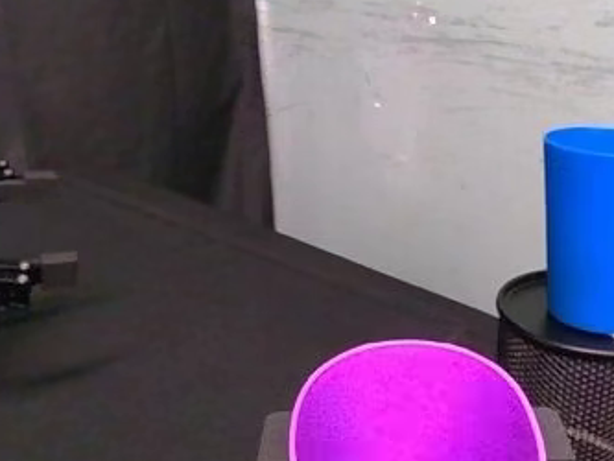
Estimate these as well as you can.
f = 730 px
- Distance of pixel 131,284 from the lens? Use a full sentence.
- From where the picture was taken, pixel 131,284 is about 0.597 meters away.
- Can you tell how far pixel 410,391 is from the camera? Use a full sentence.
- The estimated depth of pixel 410,391 from the camera is 0.167 meters.
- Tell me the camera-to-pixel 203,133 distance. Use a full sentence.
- Looking through the camera, pixel 203,133 is about 1.059 meters away.
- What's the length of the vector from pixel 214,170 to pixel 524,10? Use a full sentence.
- Measured point to point, pixel 214,170 and pixel 524,10 are 0.524 meters apart.
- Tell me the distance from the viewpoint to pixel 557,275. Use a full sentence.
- Pixel 557,275 sits 0.317 meters from the camera.
